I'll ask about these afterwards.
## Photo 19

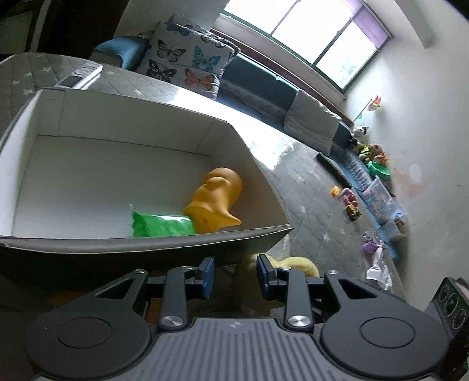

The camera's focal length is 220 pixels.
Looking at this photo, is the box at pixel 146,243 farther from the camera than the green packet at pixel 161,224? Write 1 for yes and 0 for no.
0

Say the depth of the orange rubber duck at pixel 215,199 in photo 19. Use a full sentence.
In camera coordinates, the orange rubber duck at pixel 215,199 in photo 19 has a depth of 0.222m.

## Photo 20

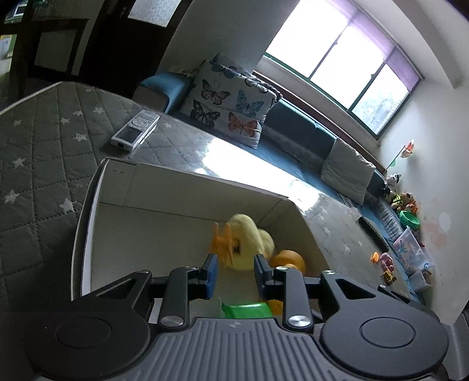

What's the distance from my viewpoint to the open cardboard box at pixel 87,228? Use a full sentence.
The distance from the camera to the open cardboard box at pixel 87,228 is 0.131m.

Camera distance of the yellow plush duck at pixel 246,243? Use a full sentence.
In camera coordinates, the yellow plush duck at pixel 246,243 has a depth of 0.243m.

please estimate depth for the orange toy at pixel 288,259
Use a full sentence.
The depth of the orange toy at pixel 288,259 is 0.271m.

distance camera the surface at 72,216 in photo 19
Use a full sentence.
The distance between the lens and the surface at 72,216 in photo 19 is 0.162m.

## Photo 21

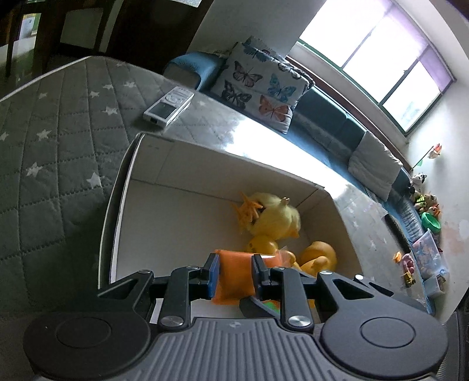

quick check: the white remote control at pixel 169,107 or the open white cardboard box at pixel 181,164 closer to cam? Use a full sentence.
Between the white remote control at pixel 169,107 and the open white cardboard box at pixel 181,164, the lens is nearest to the open white cardboard box.

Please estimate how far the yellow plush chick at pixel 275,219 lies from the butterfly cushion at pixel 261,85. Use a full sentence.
A string stretched from the yellow plush chick at pixel 275,219 to the butterfly cushion at pixel 261,85 would measure 1.383m.

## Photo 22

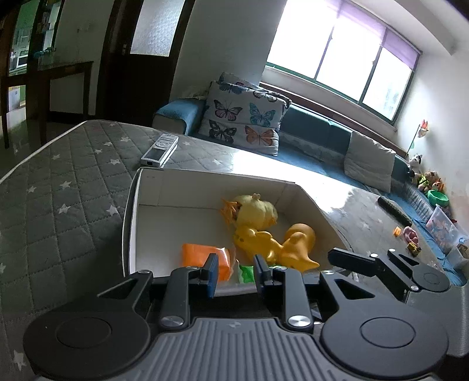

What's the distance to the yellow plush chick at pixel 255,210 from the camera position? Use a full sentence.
The yellow plush chick at pixel 255,210 has a depth from the camera of 0.316m.

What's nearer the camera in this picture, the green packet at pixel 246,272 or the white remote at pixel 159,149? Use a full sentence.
In the depth comparison of the green packet at pixel 246,272 and the white remote at pixel 159,149, the closer one is the green packet.

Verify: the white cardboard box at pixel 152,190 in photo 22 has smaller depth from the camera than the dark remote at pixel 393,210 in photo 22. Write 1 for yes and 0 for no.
1

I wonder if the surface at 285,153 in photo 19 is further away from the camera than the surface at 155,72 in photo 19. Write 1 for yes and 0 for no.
0

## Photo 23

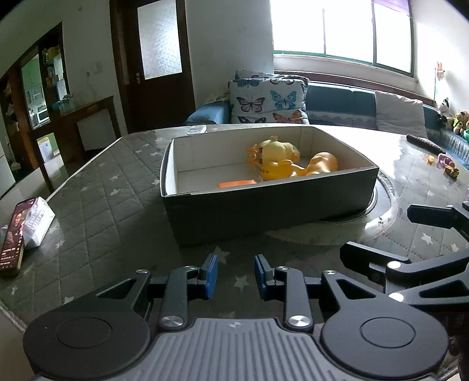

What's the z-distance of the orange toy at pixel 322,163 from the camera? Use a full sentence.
The orange toy at pixel 322,163 is at a depth of 0.304m.

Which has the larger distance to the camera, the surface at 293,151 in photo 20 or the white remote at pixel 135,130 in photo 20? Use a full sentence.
Ranking the surface at 293,151 in photo 20 and the white remote at pixel 135,130 in photo 20 by depth, the farther comes out as the surface at 293,151 in photo 20.

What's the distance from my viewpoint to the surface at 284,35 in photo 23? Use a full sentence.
Along the camera's viewing axis, the surface at 284,35 in photo 23 is 1.973m out.

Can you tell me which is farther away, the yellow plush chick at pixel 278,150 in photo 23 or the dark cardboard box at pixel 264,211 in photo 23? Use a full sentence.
In terms of distance to the camera, between the yellow plush chick at pixel 278,150 in photo 23 and the dark cardboard box at pixel 264,211 in photo 23 the larger belongs to the yellow plush chick.

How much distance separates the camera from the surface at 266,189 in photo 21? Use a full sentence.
Relative to the camera, the surface at 266,189 in photo 21 sits at a depth of 0.284m.

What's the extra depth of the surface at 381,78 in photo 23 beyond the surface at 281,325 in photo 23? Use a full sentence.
Relative to the surface at 281,325 in photo 23, the surface at 381,78 in photo 23 is further back by 1.848m.

